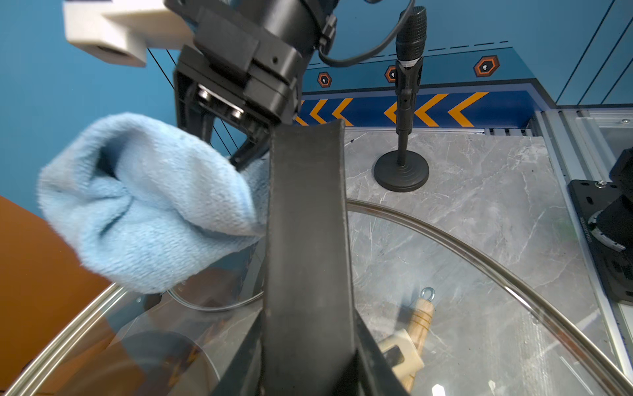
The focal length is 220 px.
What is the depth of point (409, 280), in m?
0.364
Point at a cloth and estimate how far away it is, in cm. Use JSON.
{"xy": [152, 207], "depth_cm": 13.0}
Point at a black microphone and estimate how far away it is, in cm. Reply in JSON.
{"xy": [401, 169], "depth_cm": 48.9}
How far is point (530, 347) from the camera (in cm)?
28.2
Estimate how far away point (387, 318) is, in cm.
33.8
